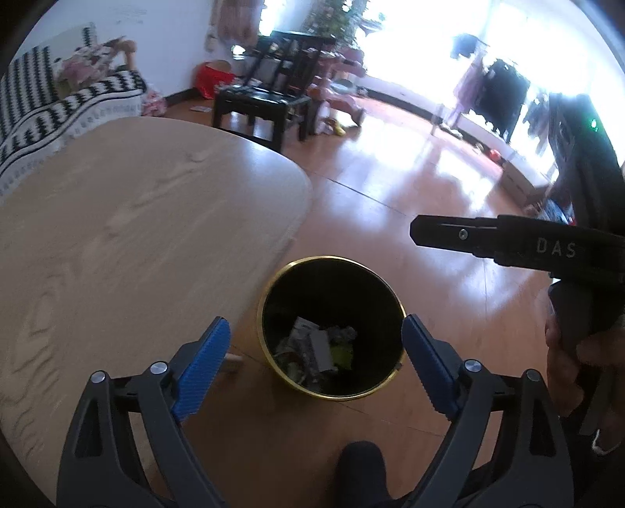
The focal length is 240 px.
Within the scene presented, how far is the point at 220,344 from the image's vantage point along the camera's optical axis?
0.299 ft

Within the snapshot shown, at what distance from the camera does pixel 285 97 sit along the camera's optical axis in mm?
981

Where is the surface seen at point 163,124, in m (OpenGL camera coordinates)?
(-0.249, 0.213, -0.298)

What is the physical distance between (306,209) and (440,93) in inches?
126.09

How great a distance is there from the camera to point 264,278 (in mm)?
169

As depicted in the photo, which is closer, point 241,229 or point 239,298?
point 239,298

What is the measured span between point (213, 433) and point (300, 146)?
4.284 feet

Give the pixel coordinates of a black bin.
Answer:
(273, 297)

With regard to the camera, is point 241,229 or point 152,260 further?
point 241,229

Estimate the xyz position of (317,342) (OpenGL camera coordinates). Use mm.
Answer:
(9, -199, -511)

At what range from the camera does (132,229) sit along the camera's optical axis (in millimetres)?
165

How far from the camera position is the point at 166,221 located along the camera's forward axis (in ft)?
0.585

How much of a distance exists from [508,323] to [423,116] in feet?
9.159

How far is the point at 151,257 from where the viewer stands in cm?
15.4

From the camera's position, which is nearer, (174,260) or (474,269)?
(174,260)

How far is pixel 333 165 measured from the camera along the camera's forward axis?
1156mm

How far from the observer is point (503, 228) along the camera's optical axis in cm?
8.3

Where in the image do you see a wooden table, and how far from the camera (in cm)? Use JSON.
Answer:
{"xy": [129, 219], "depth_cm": 17.1}

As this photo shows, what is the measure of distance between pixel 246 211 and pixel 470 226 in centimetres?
17.2
